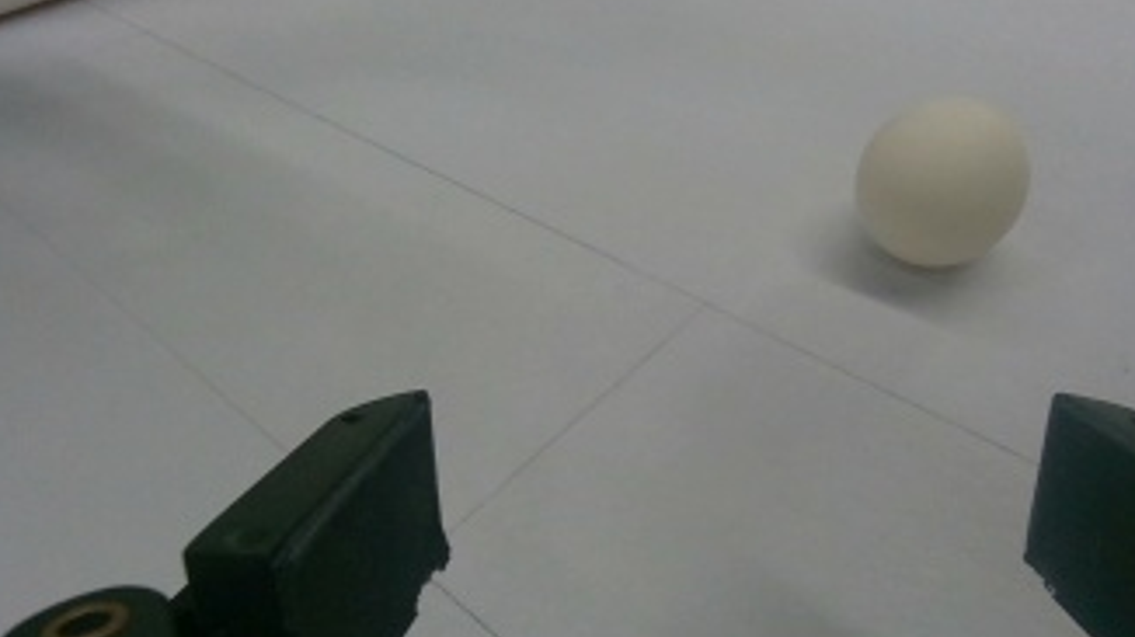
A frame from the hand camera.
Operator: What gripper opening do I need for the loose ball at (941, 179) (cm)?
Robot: I'd put it at 3.8 cm.
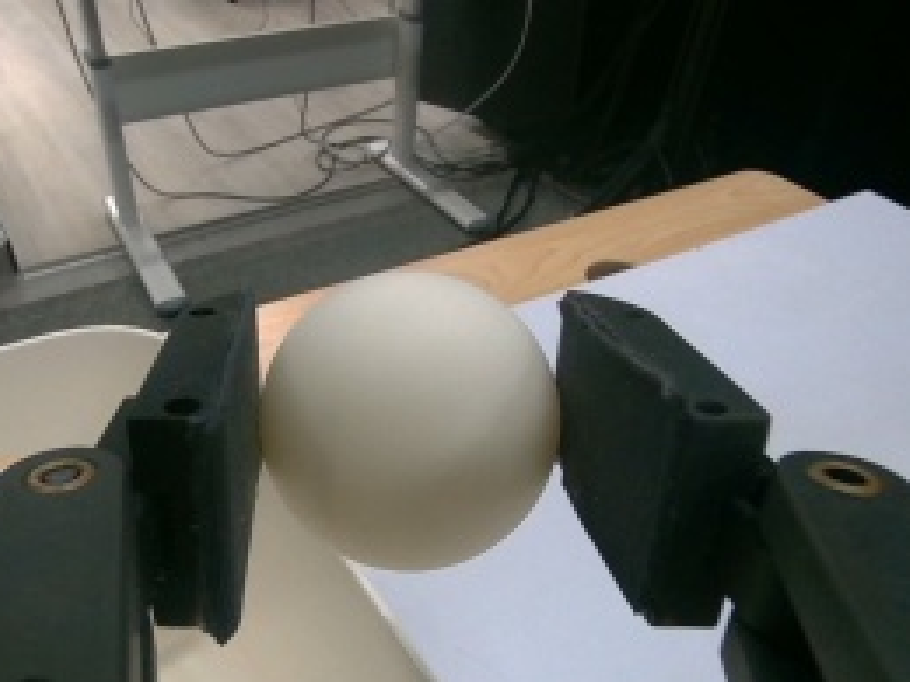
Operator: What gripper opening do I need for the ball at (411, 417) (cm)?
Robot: I'd put it at 4.3 cm.
